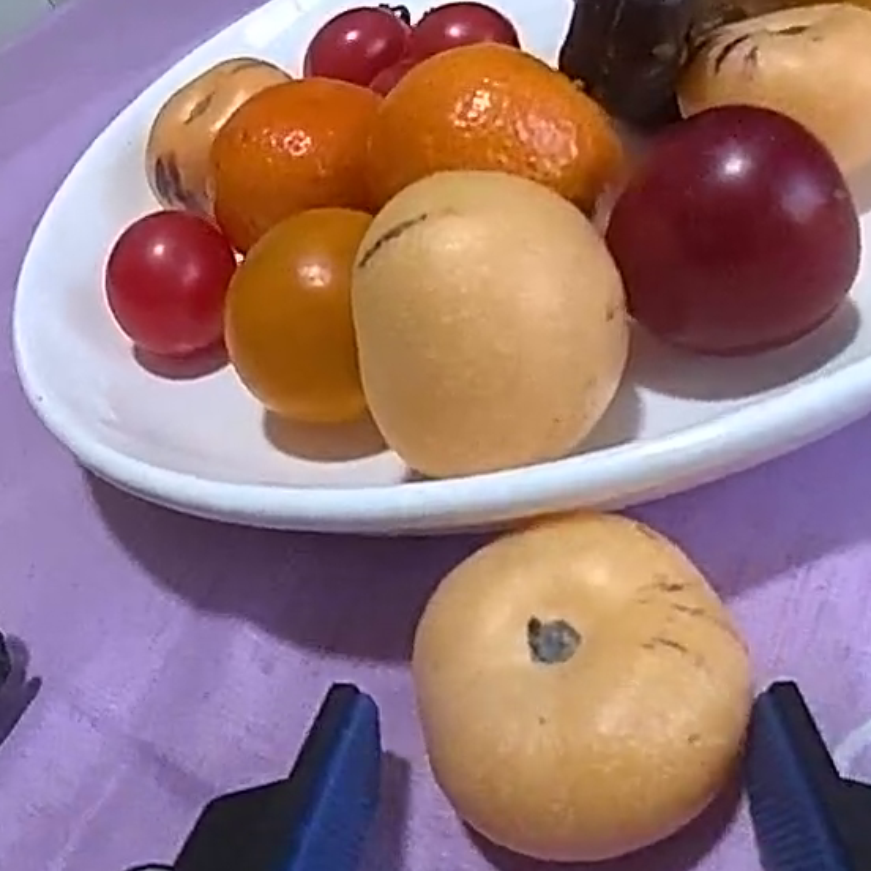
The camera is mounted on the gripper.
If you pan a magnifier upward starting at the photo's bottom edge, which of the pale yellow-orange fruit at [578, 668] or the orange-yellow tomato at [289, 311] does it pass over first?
The pale yellow-orange fruit.

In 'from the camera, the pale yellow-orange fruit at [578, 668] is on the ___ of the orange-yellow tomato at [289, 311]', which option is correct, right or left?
Right.

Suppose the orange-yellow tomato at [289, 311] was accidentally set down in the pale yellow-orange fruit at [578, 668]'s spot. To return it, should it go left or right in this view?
Left.

